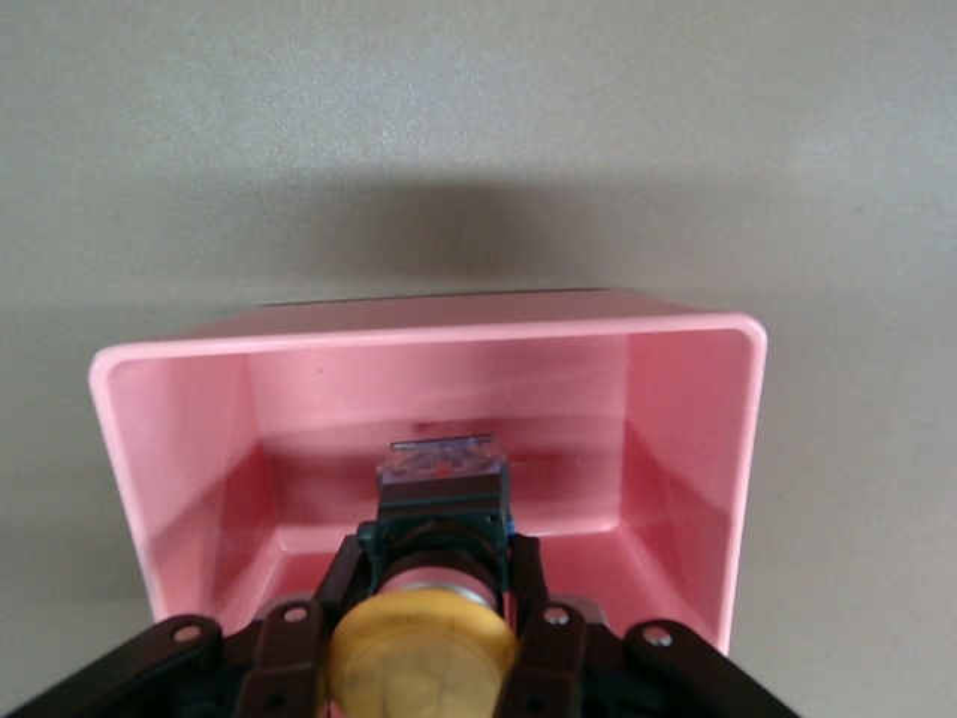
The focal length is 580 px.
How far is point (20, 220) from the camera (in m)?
0.17
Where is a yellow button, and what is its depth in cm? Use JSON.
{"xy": [413, 654], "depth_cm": 10.3}
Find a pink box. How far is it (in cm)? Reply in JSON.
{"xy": [250, 425], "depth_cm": 19.0}
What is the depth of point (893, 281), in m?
0.20
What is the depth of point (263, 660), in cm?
10.1
